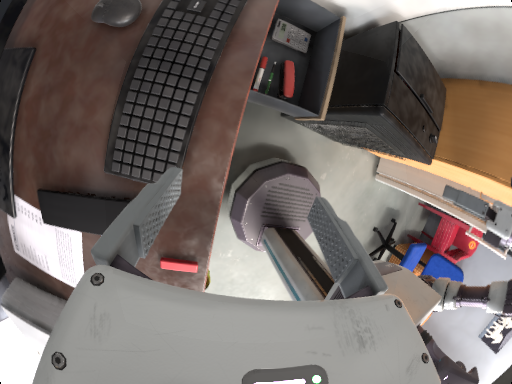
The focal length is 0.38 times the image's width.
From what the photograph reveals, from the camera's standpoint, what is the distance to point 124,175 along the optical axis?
0.27 meters

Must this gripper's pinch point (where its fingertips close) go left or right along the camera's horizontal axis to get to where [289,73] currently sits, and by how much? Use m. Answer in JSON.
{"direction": "right", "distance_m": 0.116}

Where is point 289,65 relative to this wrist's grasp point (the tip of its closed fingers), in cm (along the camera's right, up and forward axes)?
(11.8, 42.7, 39.6)

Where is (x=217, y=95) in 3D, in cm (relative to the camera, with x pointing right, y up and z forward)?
(-6.2, 15.7, 28.1)

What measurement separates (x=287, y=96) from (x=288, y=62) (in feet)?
0.42

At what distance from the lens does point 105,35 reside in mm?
179

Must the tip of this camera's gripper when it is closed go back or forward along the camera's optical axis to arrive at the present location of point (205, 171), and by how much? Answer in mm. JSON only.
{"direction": "forward", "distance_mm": 172}

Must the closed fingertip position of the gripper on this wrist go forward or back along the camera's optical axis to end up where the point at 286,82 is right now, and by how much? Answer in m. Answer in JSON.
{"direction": "forward", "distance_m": 0.405}

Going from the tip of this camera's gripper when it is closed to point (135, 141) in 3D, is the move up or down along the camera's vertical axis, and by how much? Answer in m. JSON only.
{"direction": "up", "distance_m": 0.082}

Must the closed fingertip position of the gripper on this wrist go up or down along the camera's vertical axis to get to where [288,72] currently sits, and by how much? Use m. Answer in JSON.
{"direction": "up", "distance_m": 0.397}

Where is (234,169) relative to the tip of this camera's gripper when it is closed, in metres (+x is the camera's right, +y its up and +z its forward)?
(-0.118, 0.131, 0.944)

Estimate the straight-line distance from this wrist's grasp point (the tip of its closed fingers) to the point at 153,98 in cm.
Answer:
22.3

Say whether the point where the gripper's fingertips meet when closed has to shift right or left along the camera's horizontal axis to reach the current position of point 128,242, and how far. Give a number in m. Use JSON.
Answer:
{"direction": "left", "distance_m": 0.049}

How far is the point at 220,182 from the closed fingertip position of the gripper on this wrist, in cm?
19.5

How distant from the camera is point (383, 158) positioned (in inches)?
51.34

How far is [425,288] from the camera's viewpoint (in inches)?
12.90

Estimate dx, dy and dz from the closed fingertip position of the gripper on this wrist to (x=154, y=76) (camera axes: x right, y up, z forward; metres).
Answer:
(-0.147, 0.176, 0.078)

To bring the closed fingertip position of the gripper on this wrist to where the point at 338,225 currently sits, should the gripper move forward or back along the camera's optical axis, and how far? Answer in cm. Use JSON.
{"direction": "back", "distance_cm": 3.1}

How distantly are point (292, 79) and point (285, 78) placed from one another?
0.02m

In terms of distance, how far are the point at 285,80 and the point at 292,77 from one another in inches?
1.13
